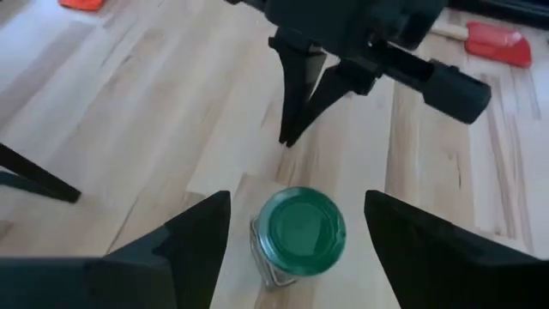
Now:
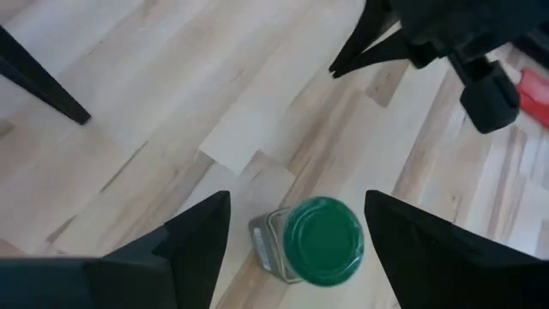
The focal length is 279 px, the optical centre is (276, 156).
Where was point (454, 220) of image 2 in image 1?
[459, 177]
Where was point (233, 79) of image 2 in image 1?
[203, 118]
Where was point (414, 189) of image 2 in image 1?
[408, 158]
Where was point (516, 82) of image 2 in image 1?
[465, 38]
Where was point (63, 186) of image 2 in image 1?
hidden
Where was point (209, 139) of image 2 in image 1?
[195, 178]
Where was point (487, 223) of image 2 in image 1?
[495, 169]
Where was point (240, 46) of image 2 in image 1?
[201, 89]
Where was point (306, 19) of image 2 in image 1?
[253, 48]
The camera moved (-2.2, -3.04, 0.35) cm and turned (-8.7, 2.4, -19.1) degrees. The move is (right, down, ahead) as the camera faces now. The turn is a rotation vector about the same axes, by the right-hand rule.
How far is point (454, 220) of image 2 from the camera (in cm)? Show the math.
In image 1: (459, 177)
Lens distortion: small
Corrected for the turn = (459, 177) rotated by (8.7, -2.4, 19.1) degrees = (431, 190)
Shift in y = 190 - 220 = -30 px
Pixels from centre = 190 - 156 = 34 px
Depth = (focal length * move down - pixels from centre * move ahead) / shift = (279 * (-3.04) - 34 * 0.35) / (-30) = (-848.16 - 11.9) / (-30) = -860.06 / (-30) = 28.7 cm
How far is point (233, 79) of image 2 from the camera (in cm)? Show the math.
In image 1: (203, 118)
Lens distortion: small
Corrected for the turn = (203, 118) rotated by (8.7, -2.4, 19.1) degrees = (212, 48)
Shift in y = 48 - 79 = -31 px
Pixels from centre = 48 - 156 = -108 px
Depth = (focal length * move down - pixels from centre * move ahead) / shift = (279 * (-3.04) - (-108) * 0.35) / (-31) = (-848.16 - (-37.8)) / (-31) = -810.36 / (-31) = 26.1 cm
